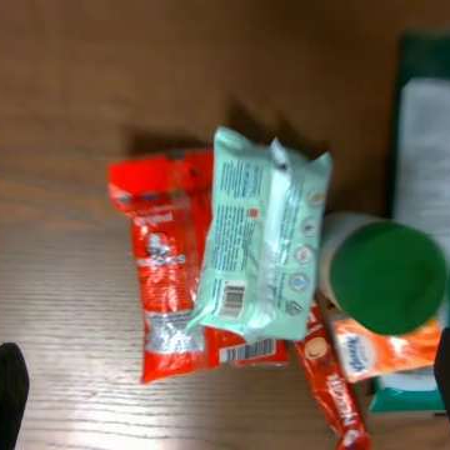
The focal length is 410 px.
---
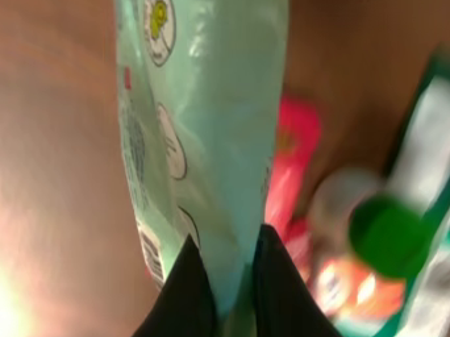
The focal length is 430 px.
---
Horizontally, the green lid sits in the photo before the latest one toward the right.
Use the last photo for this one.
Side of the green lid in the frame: right.
